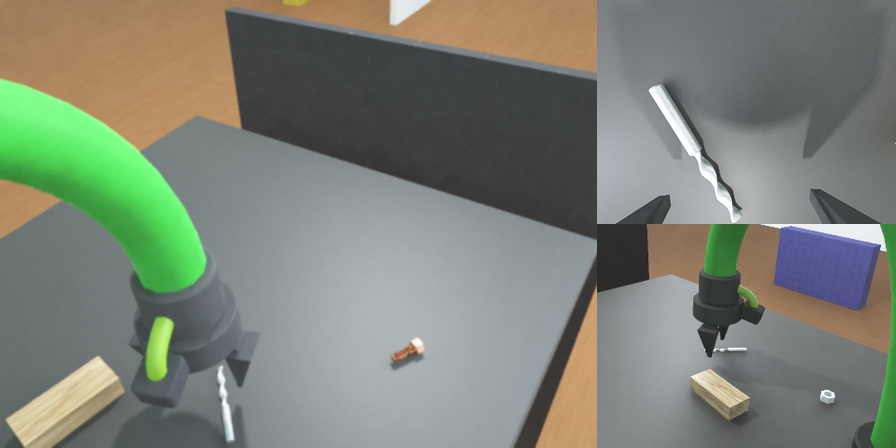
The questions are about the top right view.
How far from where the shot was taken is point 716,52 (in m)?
0.078

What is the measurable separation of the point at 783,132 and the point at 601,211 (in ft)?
0.346

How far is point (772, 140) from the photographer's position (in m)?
0.088

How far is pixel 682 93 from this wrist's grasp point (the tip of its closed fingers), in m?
0.053

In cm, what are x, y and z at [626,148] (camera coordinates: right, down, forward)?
(-5.9, 1.8, 8.7)

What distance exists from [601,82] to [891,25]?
0.130m

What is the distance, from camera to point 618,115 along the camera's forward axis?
83 millimetres

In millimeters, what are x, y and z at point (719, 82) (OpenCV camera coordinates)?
(-12, -13, 81)

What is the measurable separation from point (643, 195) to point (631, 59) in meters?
0.069

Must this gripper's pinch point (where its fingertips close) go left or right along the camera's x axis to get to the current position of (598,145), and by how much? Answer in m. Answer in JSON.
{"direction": "left", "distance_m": 0.070}

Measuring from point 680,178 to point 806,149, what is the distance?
67 mm

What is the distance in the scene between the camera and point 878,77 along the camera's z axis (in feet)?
0.269

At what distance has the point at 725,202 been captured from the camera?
3.56 inches

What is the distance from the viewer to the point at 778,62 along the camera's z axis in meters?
0.079

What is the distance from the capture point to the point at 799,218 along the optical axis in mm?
99

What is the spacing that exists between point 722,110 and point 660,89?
28 millimetres

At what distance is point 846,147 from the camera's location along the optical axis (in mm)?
90

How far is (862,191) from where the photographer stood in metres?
0.096

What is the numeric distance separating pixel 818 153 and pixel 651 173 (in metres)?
0.085

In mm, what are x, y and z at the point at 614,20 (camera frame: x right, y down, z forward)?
(-55, -38, 74)

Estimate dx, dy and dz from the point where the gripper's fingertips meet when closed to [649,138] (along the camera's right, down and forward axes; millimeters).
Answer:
(-45, -24, 9)
